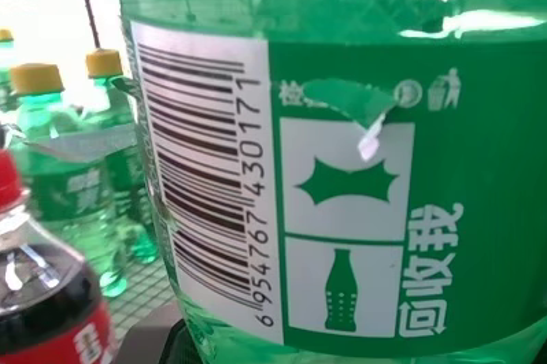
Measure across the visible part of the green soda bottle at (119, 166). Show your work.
Actual span ≈ 15.9 cm
Edges: (93, 50), (141, 261)
Span in the image = √((141 − 93)² + (261 − 50)²) = 216 px
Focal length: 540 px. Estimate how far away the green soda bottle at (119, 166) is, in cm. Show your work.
Depth = focal length × actual span ÷ span in the image = 540 × 15.9 ÷ 216 = 39.8 cm
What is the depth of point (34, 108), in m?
0.33
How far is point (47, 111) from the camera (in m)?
0.33
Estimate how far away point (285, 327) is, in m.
0.06
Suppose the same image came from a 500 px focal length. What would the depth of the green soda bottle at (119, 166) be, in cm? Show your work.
Depth = focal length × actual span ÷ span in the image = 500 × 15.9 ÷ 216 = 36.8 cm
